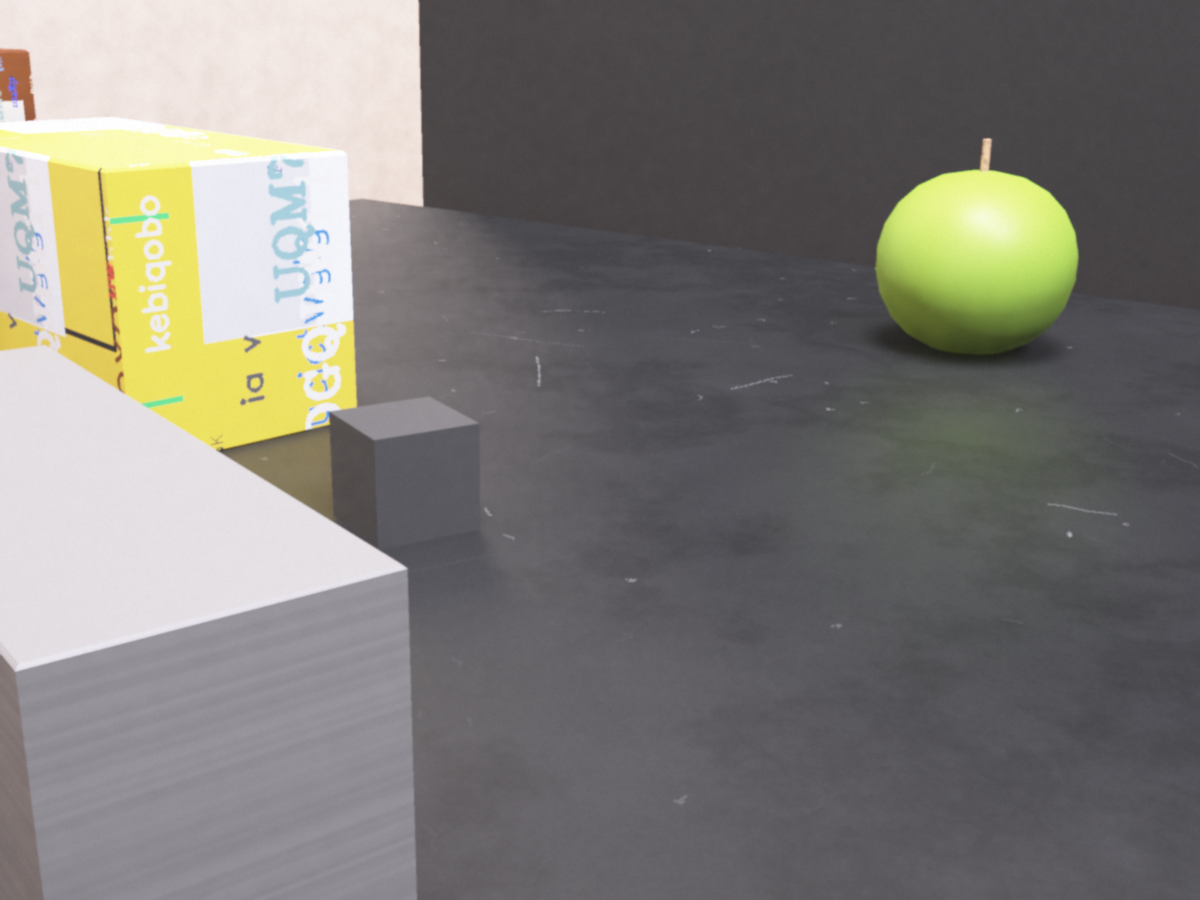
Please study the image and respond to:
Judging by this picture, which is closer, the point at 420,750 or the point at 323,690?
the point at 323,690

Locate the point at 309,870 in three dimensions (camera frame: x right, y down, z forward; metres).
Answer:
(-0.029, 0.042, 0.138)

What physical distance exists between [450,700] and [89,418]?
0.075m

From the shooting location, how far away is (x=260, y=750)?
5.14 inches

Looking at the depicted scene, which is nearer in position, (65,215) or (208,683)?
(208,683)

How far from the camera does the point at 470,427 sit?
288 millimetres

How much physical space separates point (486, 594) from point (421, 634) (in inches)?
0.81

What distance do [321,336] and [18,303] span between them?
77 millimetres

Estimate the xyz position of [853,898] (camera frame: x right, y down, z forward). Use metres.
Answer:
(0.032, 0.057, 0.176)

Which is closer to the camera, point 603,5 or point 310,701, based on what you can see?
point 310,701

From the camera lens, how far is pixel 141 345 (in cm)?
32.1

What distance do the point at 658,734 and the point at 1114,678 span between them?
0.265 ft

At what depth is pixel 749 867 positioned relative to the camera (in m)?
0.182

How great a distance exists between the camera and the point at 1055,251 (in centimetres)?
42.3

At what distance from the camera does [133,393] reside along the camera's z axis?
1.058 feet

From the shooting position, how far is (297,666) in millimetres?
131

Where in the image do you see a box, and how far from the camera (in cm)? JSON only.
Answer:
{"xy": [183, 270], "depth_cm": 32.4}

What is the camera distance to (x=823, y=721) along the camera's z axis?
0.219 m
